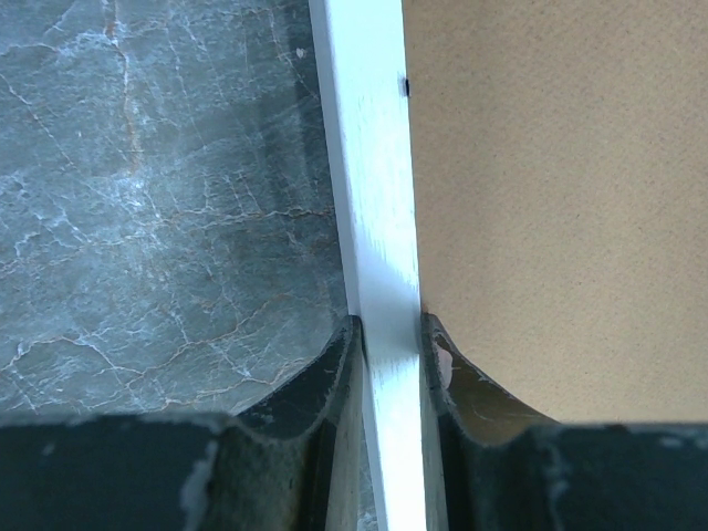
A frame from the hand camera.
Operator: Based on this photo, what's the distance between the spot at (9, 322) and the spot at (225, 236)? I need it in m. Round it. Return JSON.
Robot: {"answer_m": 0.06}
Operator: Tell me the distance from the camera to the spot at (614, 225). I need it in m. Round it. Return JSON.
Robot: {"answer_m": 0.16}
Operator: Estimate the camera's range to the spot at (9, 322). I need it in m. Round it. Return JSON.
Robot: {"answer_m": 0.14}
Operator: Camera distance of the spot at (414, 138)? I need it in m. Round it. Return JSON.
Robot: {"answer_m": 0.14}
